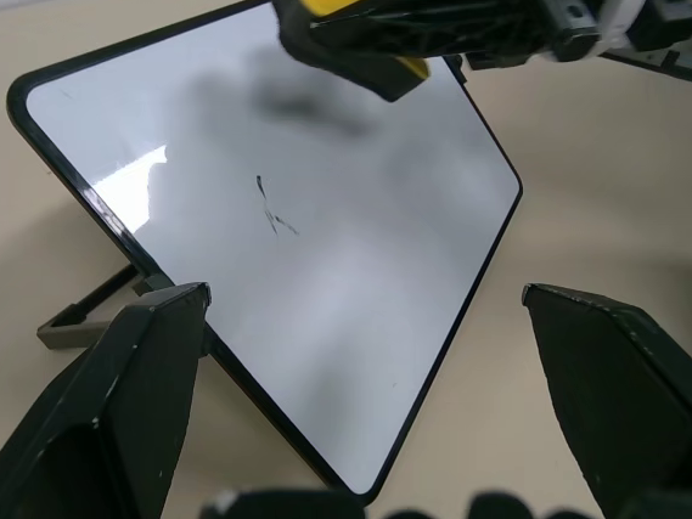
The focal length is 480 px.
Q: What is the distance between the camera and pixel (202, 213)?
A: Roughly 0.178 metres.
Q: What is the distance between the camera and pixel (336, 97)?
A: Roughly 0.249 metres.
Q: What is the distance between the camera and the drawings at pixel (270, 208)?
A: Roughly 0.200 metres.
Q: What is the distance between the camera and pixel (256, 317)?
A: Roughly 0.181 metres.
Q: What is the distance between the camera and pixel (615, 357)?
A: Roughly 0.075 metres.
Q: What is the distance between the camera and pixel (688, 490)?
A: Roughly 0.063 metres.
